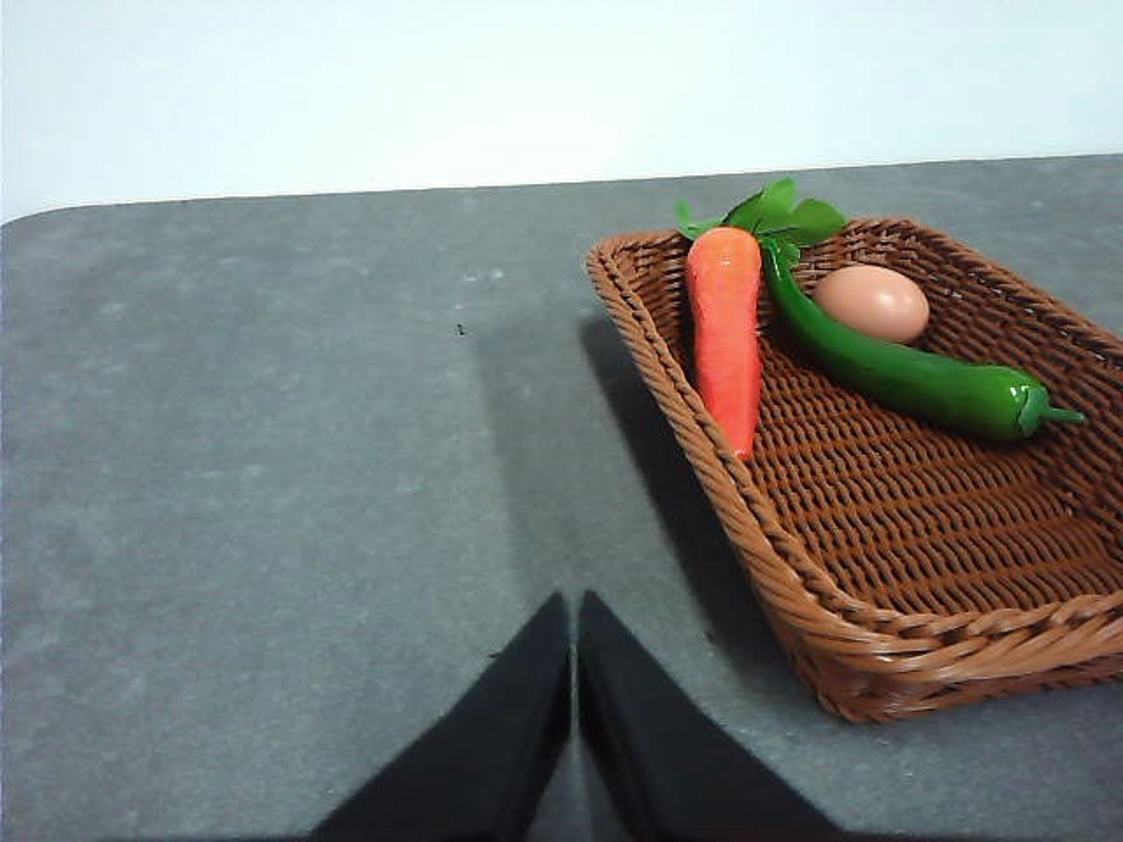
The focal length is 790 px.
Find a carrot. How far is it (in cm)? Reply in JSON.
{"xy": [729, 335], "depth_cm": 36.2}
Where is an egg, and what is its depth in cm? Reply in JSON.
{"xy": [872, 304], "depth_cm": 40.2}
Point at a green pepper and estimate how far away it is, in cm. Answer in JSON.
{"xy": [913, 376], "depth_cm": 35.8}
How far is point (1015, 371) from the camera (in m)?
0.34
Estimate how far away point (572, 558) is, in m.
0.31
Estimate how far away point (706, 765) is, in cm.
7.5
